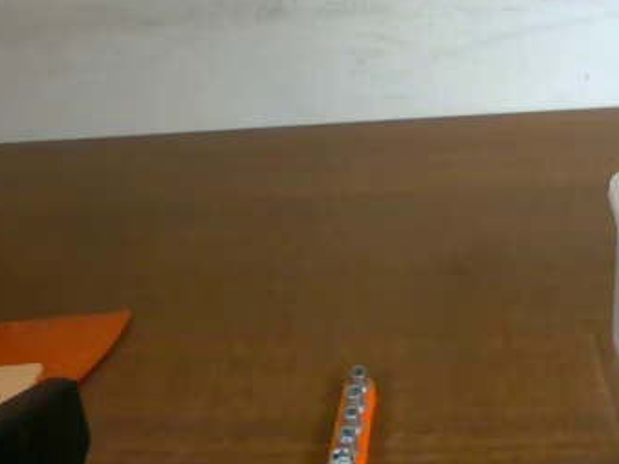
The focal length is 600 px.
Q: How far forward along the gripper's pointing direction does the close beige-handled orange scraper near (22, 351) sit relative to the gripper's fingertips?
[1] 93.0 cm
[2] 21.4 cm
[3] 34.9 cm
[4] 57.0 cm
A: [2]
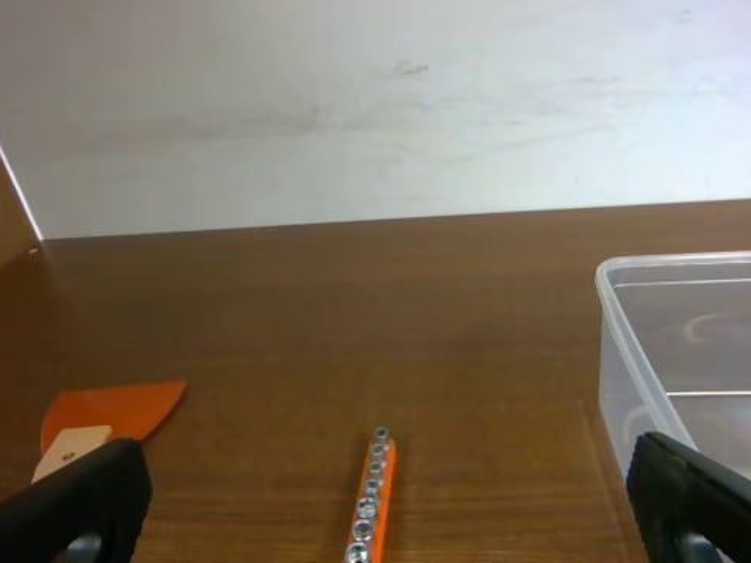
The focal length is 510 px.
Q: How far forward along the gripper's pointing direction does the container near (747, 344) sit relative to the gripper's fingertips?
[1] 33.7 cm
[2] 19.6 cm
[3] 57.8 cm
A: [2]
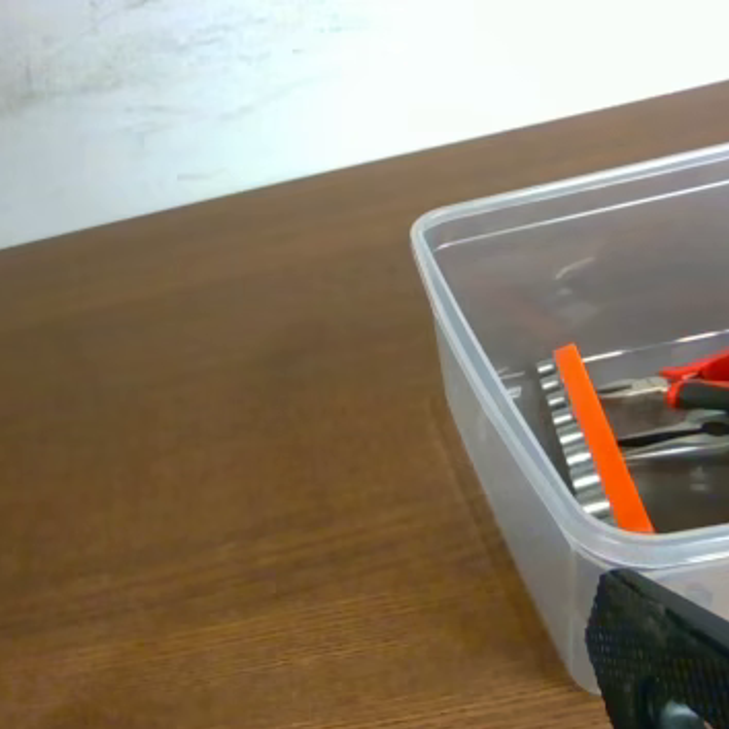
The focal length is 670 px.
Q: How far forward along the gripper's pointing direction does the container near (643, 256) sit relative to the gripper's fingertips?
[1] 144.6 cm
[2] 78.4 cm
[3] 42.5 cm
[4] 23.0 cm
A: [4]
